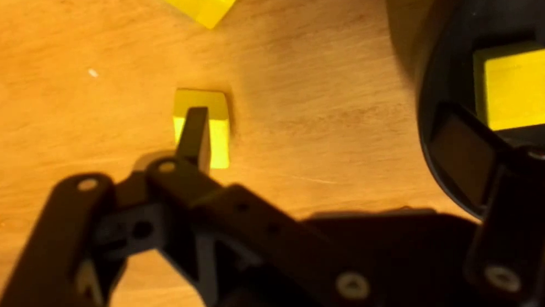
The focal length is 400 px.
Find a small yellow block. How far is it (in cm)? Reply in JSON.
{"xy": [511, 67], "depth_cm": 18.1}
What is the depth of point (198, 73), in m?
0.228
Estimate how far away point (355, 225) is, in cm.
9.1
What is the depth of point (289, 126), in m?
0.238
